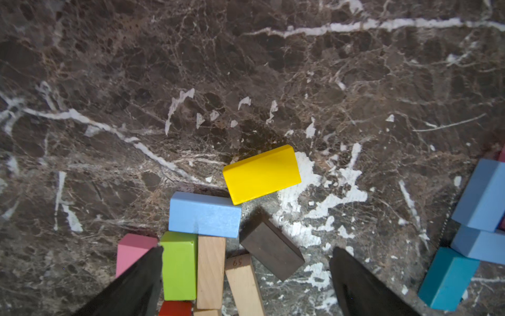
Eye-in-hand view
Your fingertips get to the yellow block at (267, 172) if you move the hand 0.017 m to the right, 0.012 m up and 0.062 m forward.
Depth-wise, along the approach, the light blue block at (202, 214) lies in front of the fingers by 0.052 m.
To reach the green block at (179, 244), the hand has to go left.
